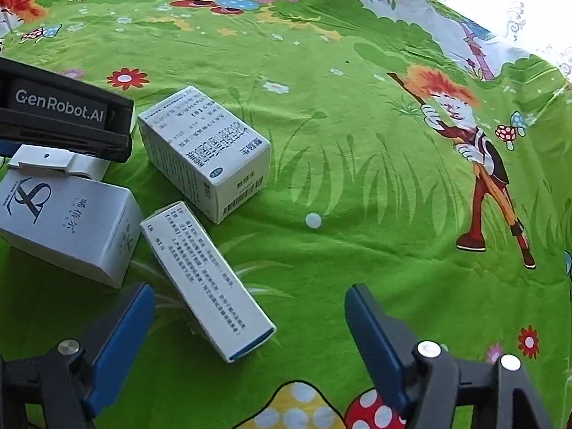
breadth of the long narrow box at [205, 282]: 2.4 cm
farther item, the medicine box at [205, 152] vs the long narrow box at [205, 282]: the medicine box
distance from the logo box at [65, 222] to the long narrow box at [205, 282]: 7.3 cm
